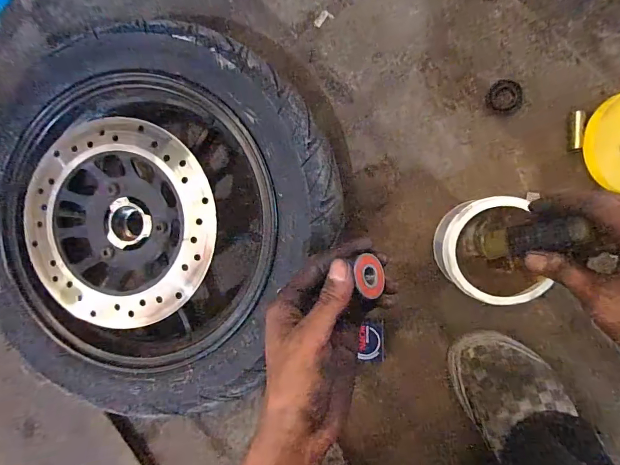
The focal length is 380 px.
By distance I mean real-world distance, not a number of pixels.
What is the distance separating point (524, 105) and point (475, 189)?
10.6 centimetres

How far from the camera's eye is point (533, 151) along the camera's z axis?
424 millimetres

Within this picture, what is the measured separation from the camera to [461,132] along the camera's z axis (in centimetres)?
43.6

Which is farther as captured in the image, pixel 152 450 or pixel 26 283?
pixel 152 450

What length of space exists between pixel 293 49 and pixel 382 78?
0.369 ft

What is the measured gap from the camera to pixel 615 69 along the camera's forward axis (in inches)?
16.36

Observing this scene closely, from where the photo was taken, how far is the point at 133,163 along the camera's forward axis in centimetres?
39.5

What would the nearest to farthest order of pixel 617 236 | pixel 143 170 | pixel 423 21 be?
pixel 617 236, pixel 143 170, pixel 423 21

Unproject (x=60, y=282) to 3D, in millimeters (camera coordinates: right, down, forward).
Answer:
(-262, 53, 399)

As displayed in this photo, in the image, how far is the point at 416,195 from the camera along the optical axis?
45.0cm

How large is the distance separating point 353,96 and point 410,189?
0.425 ft

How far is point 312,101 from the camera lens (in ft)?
1.48

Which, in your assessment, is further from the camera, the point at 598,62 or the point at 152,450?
the point at 152,450

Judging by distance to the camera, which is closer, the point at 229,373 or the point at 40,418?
the point at 229,373

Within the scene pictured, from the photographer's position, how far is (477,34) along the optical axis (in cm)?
42.8

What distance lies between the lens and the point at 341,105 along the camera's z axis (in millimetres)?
451

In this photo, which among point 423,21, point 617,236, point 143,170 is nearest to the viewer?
point 617,236

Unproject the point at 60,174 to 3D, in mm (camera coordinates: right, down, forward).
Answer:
(-261, -61, 397)

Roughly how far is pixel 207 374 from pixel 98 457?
25.2cm

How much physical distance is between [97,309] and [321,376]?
0.27 meters

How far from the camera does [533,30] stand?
0.42 meters

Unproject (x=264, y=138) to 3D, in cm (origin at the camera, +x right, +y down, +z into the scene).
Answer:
(-4.6, -9.5, 38.5)

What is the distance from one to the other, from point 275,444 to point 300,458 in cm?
2.3
